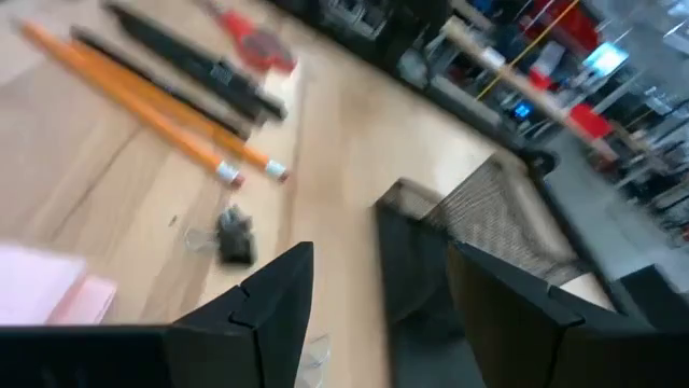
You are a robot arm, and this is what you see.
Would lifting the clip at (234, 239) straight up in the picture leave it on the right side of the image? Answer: no
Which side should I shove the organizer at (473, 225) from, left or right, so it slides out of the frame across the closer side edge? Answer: left
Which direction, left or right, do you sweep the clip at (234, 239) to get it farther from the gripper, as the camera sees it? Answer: left
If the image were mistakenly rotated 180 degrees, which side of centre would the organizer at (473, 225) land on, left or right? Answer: left
